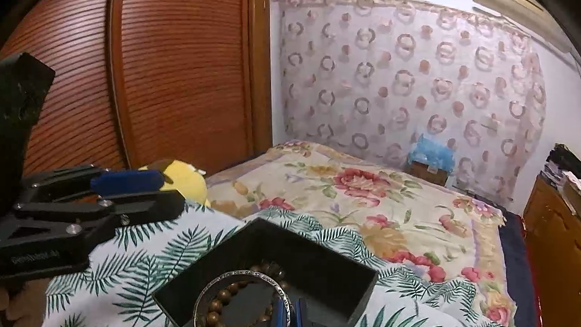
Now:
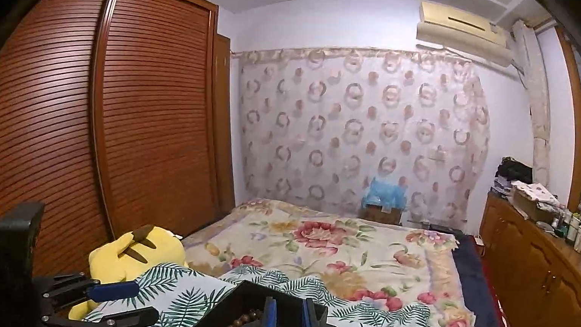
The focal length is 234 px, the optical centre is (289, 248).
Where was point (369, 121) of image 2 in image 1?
[421, 75]
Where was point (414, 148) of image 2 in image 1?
[467, 110]
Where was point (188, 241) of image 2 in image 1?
[214, 179]
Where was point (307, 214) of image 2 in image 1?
[349, 160]
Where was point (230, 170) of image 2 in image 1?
[268, 111]
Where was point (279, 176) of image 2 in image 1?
[321, 122]
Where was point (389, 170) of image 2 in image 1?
[439, 129]
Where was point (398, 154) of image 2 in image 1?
[449, 114]
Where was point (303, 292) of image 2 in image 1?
[337, 244]
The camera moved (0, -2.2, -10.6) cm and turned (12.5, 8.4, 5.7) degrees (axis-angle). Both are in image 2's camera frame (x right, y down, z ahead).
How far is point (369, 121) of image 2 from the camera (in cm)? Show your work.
Same point in image 1: (421, 75)
Lens distortion: too large to triangulate
Estimated depth ~ 167.2 cm
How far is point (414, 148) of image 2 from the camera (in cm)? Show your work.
Same point in image 1: (467, 110)
Lens distortion: too large to triangulate
Estimated depth ~ 162.1 cm
